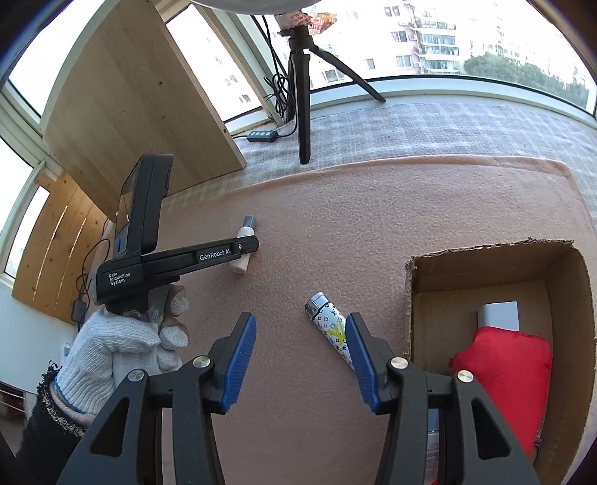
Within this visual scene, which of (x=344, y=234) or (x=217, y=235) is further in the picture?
(x=217, y=235)

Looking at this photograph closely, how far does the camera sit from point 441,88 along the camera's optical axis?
264mm

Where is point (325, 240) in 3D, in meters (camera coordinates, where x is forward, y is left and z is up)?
(0.241, -0.027, 0.019)

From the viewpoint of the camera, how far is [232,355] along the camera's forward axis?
0.266ft

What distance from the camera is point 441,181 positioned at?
21.4 cm

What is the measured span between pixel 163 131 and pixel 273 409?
43.1cm

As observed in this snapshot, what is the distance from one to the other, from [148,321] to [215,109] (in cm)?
30.5

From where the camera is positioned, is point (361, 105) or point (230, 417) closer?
point (230, 417)

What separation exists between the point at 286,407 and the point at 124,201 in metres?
0.236

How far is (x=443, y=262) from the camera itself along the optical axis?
0.135 meters

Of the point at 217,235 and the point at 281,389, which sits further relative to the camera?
the point at 217,235

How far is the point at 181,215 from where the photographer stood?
376mm

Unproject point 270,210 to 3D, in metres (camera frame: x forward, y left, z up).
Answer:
(0.289, 0.037, 0.061)

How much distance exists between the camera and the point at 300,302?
8.78 inches

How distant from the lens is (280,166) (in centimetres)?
32.2

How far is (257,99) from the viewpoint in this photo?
372 millimetres

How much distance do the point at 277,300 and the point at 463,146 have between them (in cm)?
30.9

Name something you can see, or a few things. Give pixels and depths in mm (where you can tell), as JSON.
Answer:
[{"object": "cardboard box", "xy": [410, 306]}, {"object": "white knitted glove", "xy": [122, 343], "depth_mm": 115}, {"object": "lighter", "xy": [330, 327], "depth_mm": 192}, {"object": "wooden board", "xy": [141, 111], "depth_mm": 259}, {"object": "black tripod", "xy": [302, 97], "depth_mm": 245}, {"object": "grey block", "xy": [500, 316]}]
